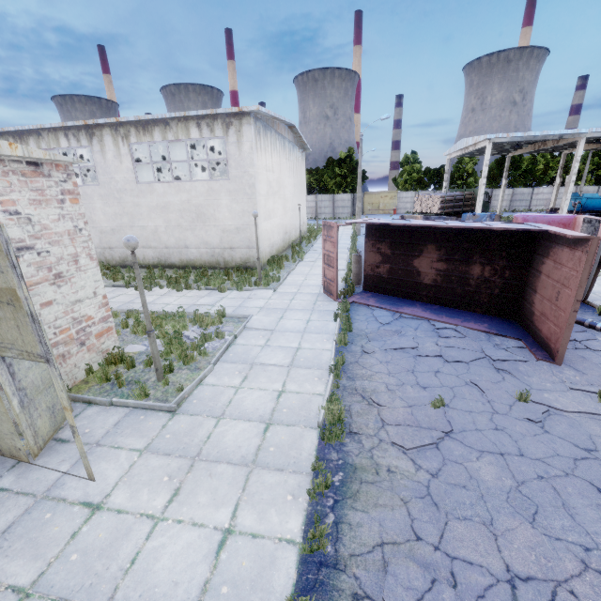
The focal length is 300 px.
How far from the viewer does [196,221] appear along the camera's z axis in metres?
17.1

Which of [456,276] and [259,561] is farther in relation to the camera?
[456,276]

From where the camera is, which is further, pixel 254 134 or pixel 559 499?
pixel 254 134

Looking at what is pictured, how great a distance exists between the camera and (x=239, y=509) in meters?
4.26

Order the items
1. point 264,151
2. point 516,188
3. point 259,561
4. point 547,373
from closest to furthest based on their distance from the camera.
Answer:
point 259,561
point 547,373
point 264,151
point 516,188

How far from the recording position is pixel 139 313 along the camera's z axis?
1100 cm

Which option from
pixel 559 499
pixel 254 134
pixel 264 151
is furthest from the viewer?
pixel 264 151

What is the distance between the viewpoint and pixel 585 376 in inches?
271

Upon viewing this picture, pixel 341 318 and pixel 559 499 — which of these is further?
pixel 341 318

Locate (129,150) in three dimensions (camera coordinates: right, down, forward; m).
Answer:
(-9.37, -8.19, 16.44)

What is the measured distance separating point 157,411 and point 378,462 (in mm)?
4472

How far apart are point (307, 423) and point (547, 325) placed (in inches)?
266

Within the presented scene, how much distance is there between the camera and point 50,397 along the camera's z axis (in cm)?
547

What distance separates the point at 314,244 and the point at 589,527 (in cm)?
2293

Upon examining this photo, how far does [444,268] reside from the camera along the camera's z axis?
34.6 feet

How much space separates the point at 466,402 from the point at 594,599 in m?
3.21

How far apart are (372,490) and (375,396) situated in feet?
6.95

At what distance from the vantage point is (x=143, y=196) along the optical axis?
1719 centimetres

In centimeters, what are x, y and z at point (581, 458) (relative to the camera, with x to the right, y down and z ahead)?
(456, 256, 487)

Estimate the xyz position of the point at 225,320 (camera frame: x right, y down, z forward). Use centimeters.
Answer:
(-264, 71, 1064)

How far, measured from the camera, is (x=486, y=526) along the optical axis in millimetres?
3945

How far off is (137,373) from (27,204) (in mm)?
4327

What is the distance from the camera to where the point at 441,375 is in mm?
7156
